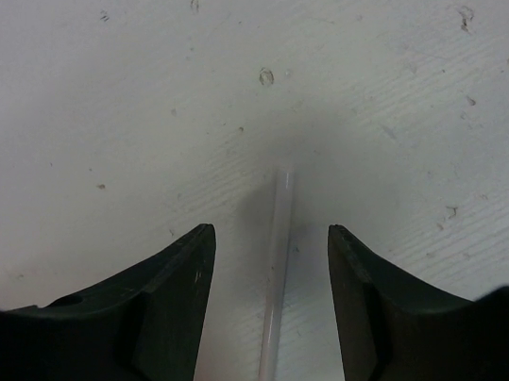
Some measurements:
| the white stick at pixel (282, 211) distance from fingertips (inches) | 1.1 |
